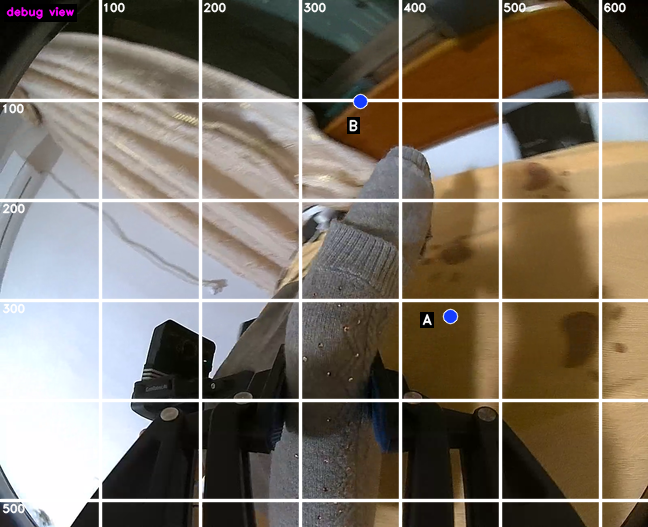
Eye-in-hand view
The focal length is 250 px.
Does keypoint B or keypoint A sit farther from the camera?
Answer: keypoint B
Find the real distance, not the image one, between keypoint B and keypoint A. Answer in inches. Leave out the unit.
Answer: 12
